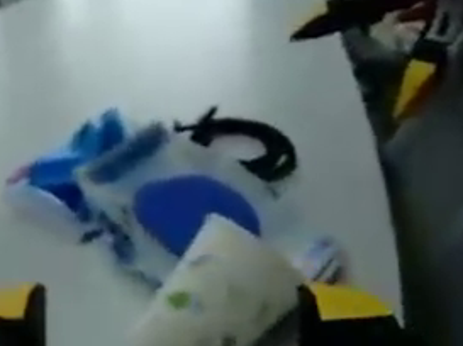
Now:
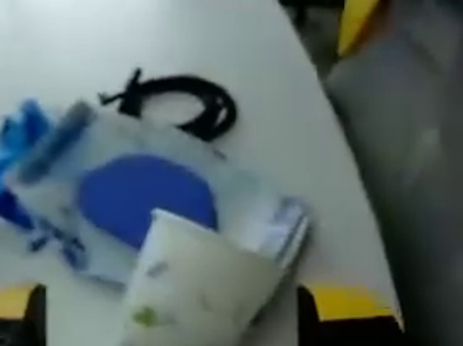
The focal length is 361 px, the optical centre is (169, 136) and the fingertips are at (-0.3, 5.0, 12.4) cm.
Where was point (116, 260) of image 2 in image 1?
[158, 263]
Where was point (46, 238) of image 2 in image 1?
[101, 231]
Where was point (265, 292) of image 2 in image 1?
[288, 301]
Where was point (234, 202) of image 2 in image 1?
[277, 234]
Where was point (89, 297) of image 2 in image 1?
[128, 291]
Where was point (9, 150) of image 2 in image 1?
[82, 150]
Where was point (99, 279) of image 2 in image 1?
[141, 275]
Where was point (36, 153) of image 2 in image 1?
[107, 158]
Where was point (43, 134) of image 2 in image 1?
[116, 143]
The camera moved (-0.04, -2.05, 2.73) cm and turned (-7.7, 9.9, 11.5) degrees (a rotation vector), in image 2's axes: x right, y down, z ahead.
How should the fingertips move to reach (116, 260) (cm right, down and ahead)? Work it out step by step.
In image 1: (158, 263)
Lens distortion: small
Without the rotation = (158, 263) rotated by (7.7, -9.9, -11.5) degrees = (117, 218)
Parallax in y = 218 − 260 = -42 px
Pixels from centre = 218 − 136 = 82 px
Depth = (focal length × move down − pixels from centre × move ahead) ÷ parallax = (361 × (-2.05) − 82 × 2.73) ÷ (-42) = (-740.05 − 223.86) ÷ (-42) = -963.91 ÷ (-42) = 23.0 cm
Right of the camera ≈ -3.6 cm
Down from the camera ≈ 8.3 cm
From the fingertips = (right, down, depth) − fingertips = (-3.6, 8.3, 23.0) − (-0.3, 5.0, 12.4) = (-3.3, 3.3, 10.6) cm
Between the fingers? no
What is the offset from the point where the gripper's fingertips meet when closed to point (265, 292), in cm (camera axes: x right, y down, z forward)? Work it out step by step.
In image 1: (288, 301)
Lens distortion: noticeable, but triangulation still works here
Without the rotation = (288, 301) rotated by (7.7, -9.9, -11.5) degrees = (241, 221)
Parallax in y = 221 − 292 = -71 px
Pixels from centre = 221 − 136 = 85 px
Depth = (focal length × move down − pixels from centre × move ahead) ÷ parallax = (361 × (-2.05) − 85 × 2.73) ÷ (-71) = (-740.05 − 232.05) ÷ (-71) = -972.1 ÷ (-71) = 13.7 cm
Right of the camera ≈ 4.0 cm
Down from the camera ≈ 6.5 cm
From the fingertips = (right, down, depth) − fingertips = (4.0, 6.5, 13.7) − (-0.3, 5.0, 12.4) = (4.3, 1.5, 1.3) cm
Between the fingers? maybe
